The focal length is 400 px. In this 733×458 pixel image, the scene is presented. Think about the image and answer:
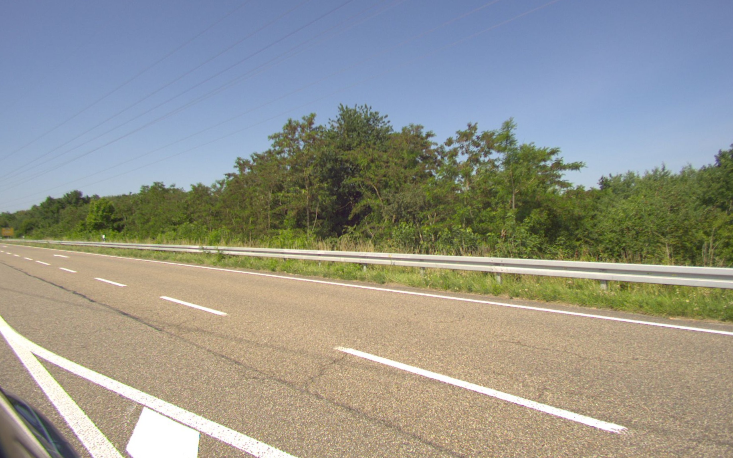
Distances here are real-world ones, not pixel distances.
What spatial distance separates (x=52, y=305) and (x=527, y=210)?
1566 centimetres

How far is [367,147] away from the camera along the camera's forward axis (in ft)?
96.8

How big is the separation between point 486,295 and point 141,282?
10.0 m

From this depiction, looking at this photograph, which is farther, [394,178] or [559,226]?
[394,178]

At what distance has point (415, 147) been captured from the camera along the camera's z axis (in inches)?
1109

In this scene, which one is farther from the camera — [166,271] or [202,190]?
[202,190]

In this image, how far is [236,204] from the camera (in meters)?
43.6

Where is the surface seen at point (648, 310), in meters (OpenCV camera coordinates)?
(4.56, 1.28, 6.57)

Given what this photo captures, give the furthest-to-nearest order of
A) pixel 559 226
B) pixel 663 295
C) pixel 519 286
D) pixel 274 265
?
1. pixel 559 226
2. pixel 274 265
3. pixel 519 286
4. pixel 663 295

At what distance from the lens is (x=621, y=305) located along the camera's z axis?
22.2ft

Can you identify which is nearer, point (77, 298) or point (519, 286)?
point (519, 286)

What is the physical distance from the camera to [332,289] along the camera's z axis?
9845 millimetres

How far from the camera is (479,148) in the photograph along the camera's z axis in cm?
1807

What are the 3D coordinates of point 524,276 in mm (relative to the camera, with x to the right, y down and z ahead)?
(3328, 980, 8519)

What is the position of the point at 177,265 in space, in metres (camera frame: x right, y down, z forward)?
(-8.67, 1.61, 18.20)

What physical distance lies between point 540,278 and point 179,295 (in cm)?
816

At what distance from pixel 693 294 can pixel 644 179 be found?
49.7 meters

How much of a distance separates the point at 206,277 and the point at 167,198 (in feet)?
121

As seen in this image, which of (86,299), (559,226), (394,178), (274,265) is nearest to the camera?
(86,299)

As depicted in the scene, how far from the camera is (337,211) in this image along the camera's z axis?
3160 centimetres

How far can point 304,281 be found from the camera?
1148cm

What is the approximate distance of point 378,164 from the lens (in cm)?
2576

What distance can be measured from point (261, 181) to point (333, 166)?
21.0 ft
